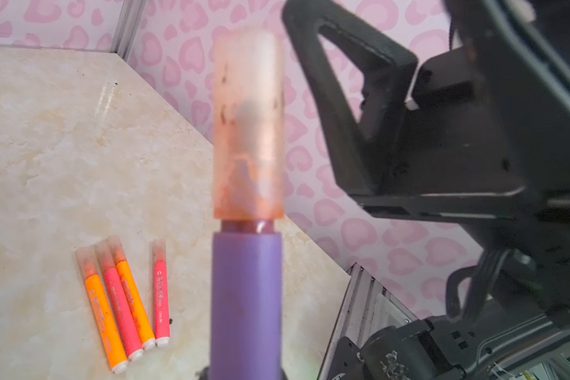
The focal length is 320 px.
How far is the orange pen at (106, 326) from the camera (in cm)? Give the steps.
Real span: about 13.9 cm
Edge pixels: (82, 247), (121, 372)
Span in the image = sqrt((121 - 82)^2 + (372 - 247)^2) = 131 px
Depth = focal length * real span / span in the image = 320 * 13.9 / 131 = 34.0 cm
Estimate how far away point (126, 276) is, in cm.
37.0
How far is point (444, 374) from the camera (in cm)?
32.1
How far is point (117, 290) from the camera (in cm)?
35.5
